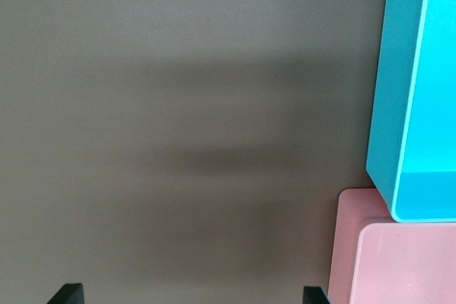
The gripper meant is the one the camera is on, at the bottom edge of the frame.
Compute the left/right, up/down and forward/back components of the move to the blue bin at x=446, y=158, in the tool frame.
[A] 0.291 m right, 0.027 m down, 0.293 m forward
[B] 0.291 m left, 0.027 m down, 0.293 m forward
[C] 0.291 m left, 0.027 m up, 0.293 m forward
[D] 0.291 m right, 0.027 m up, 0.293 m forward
[D]
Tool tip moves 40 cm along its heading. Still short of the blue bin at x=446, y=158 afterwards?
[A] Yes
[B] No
[B]
